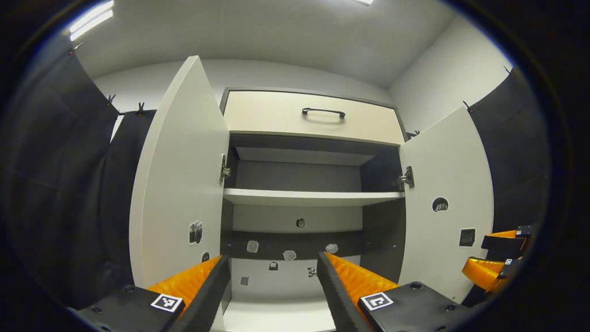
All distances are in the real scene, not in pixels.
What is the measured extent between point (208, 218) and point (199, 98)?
0.21 m

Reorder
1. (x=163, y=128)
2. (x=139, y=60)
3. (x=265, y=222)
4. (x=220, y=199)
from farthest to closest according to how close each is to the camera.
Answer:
(x=139, y=60) → (x=265, y=222) → (x=220, y=199) → (x=163, y=128)

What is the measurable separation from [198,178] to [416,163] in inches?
17.29

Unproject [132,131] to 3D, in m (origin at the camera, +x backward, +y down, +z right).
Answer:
(-0.592, -0.201, -0.754)

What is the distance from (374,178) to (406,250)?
0.868 ft

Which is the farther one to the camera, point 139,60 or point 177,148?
point 139,60

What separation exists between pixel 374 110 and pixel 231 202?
50.0cm

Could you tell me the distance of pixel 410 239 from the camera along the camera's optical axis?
1.086 ft

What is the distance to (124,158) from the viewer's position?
21.33 inches

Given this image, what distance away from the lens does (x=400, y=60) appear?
1.52 metres

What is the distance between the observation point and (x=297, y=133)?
393 millimetres

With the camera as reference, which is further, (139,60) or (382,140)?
(139,60)

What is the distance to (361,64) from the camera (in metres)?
1.70

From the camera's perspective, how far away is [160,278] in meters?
0.10

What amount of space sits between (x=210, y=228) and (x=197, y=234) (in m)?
0.06

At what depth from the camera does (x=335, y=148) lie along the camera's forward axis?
0.46 m

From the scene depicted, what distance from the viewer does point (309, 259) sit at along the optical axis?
1.771ft

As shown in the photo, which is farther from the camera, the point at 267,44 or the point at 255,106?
the point at 267,44

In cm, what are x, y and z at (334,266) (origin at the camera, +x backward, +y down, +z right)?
(-11.3, 8.2, 3.1)

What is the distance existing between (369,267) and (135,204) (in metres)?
0.63

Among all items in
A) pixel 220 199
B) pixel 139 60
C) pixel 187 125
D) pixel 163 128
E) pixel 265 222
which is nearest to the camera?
pixel 163 128

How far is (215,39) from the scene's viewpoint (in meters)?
1.27

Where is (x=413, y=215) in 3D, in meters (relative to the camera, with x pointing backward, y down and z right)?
(-0.346, 0.125, 0.279)
